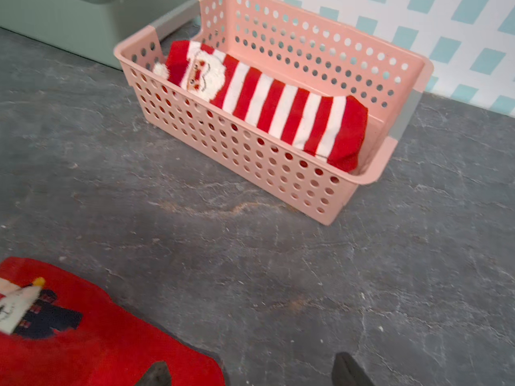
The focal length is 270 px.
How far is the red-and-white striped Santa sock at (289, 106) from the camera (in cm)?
31.7
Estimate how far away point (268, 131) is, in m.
0.310
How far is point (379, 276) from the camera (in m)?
0.271
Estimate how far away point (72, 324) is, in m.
0.230
